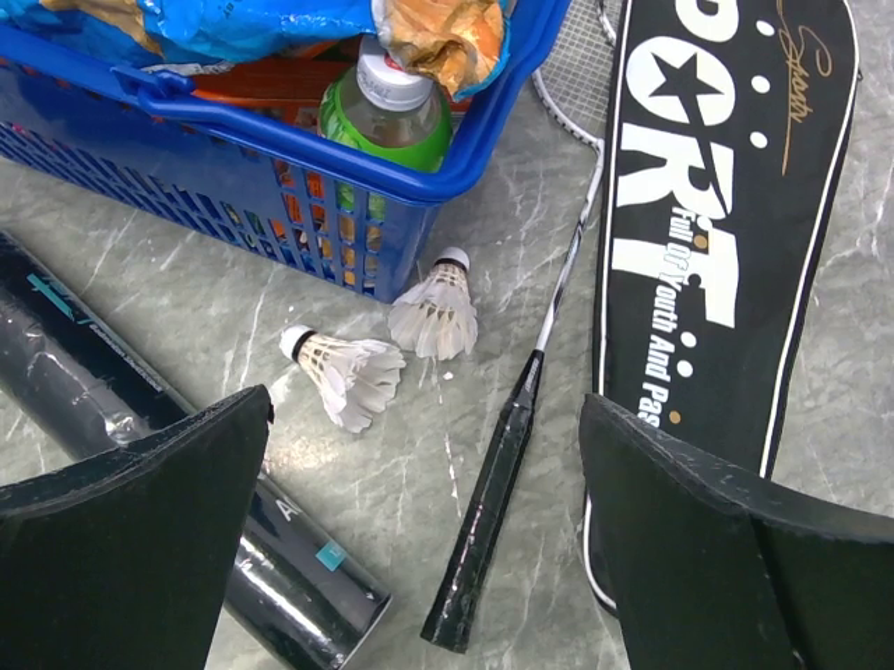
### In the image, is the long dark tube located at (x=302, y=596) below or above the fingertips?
Below.

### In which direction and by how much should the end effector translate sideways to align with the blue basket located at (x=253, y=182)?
Left 9.6 cm.

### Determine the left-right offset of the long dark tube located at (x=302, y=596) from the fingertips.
Left 7.1 cm.

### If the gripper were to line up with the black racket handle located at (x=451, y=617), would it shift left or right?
Right.

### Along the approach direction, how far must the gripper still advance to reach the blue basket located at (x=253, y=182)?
About 16.1 cm.

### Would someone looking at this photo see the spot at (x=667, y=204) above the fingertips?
Yes.

